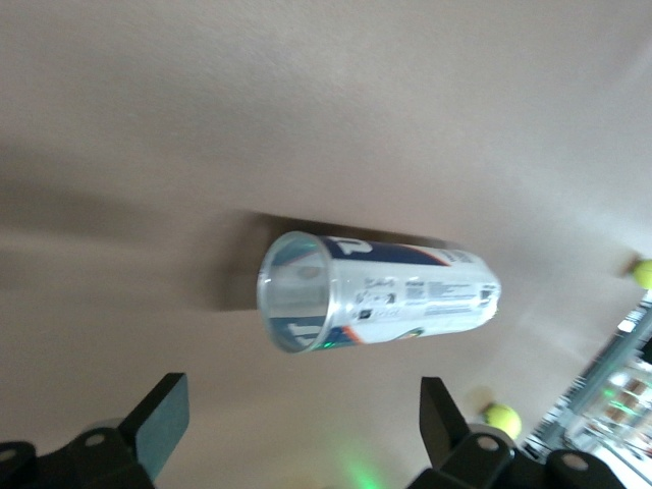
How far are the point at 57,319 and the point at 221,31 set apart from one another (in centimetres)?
17.1

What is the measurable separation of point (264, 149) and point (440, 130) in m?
0.14

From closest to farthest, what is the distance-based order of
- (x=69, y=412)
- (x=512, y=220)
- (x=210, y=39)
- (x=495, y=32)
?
(x=210, y=39)
(x=69, y=412)
(x=495, y=32)
(x=512, y=220)

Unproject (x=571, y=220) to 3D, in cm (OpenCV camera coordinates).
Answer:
(32.6, -3.8, 52.9)

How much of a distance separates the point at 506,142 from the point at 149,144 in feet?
0.98

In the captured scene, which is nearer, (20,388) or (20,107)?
(20,107)

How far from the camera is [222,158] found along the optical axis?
0.701 ft

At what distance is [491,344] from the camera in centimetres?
61.1

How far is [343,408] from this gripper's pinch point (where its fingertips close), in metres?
0.31

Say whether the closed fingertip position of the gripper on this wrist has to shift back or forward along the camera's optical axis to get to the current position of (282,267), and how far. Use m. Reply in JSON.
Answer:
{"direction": "forward", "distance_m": 0.094}

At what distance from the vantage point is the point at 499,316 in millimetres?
567

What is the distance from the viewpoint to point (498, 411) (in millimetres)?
786

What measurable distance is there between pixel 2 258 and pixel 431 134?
269 millimetres

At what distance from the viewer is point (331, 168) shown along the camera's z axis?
25.9 centimetres

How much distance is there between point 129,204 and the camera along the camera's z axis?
0.20 metres

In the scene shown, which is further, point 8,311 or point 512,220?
point 512,220

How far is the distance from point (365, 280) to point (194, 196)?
111mm

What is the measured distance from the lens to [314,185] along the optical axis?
25.8 cm

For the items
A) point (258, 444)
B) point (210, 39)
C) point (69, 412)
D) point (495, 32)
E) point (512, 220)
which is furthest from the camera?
point (512, 220)

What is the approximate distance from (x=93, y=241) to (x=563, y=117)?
415 mm

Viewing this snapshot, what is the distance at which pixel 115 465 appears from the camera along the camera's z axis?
3.61 inches

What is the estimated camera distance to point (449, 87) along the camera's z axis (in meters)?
0.28

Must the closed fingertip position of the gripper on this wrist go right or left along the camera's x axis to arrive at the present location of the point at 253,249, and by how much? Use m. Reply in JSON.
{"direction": "left", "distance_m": 0.039}

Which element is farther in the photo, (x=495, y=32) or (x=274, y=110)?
(x=495, y=32)

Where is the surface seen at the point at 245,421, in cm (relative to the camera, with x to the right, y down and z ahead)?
(-7.6, 15.5, 35.4)

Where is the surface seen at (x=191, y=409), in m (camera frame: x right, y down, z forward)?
(-0.108, 0.125, 0.306)

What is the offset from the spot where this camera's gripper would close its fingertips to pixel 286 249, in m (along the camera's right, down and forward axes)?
(-0.017, -0.062, 0.089)
